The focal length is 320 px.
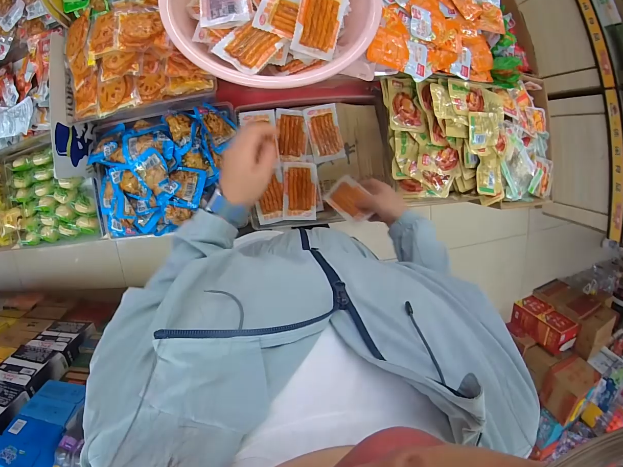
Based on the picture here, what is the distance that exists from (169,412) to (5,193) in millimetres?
758

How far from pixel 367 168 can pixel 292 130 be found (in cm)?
18.4

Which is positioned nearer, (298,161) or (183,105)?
(183,105)

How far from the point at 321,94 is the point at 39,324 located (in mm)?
1538

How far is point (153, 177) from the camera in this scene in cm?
51.7

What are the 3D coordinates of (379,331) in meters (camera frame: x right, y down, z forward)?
(0.057, 0.078, 0.244)

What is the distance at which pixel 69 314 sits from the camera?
1262 mm

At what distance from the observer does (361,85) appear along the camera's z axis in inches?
24.68

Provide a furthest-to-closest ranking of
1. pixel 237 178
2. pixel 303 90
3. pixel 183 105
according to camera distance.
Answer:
pixel 303 90
pixel 183 105
pixel 237 178

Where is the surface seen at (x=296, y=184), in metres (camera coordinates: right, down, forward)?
(-0.031, -0.101, 0.645)

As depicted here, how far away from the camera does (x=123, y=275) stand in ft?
4.659

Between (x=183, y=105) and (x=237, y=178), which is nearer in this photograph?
(x=237, y=178)

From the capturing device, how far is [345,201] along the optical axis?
0.620m

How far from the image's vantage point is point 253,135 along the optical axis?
0.405 m

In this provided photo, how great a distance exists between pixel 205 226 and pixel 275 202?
26.3 centimetres

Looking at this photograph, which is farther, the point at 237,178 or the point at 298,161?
the point at 298,161

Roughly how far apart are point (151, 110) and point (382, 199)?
470mm

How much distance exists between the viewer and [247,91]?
583 millimetres

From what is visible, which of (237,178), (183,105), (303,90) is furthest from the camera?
(303,90)

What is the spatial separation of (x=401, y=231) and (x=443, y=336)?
0.957 feet

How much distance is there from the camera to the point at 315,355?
22.1 cm

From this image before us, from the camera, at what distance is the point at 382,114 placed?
2.044ft

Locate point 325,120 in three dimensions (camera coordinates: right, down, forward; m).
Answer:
(0.035, -0.232, 0.629)
